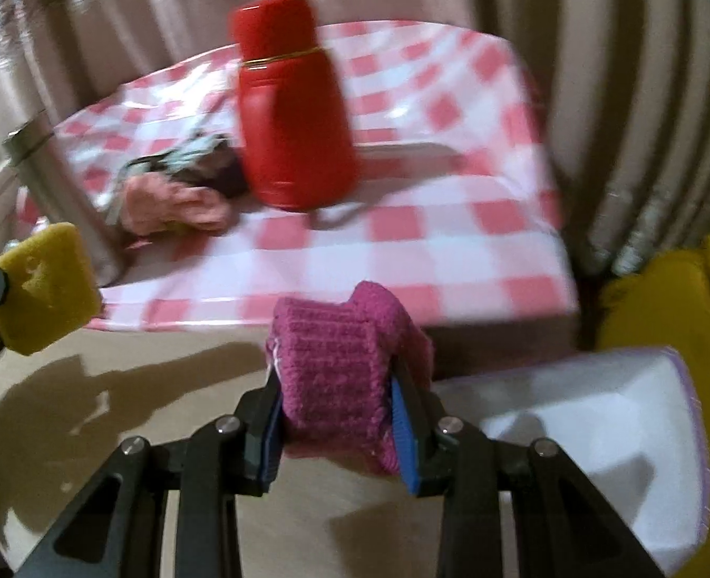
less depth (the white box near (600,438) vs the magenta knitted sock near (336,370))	magenta knitted sock
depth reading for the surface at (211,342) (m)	0.26
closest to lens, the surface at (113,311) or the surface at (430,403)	surface at (430,403)
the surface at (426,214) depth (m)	0.33
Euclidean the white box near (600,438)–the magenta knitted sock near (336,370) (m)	0.39
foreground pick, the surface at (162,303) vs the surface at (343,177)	surface at (162,303)
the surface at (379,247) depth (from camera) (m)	0.30
